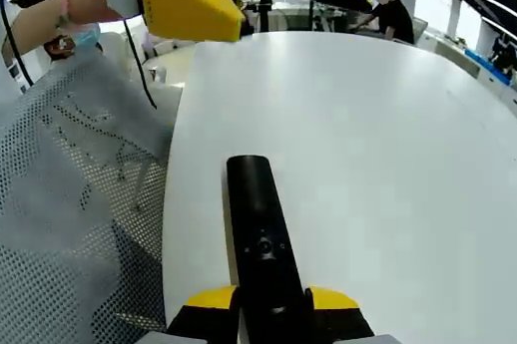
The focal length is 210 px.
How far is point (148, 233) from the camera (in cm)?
16.2
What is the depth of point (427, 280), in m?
0.116
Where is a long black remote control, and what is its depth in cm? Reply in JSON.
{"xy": [273, 303], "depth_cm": 10.1}
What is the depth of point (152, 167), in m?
0.198
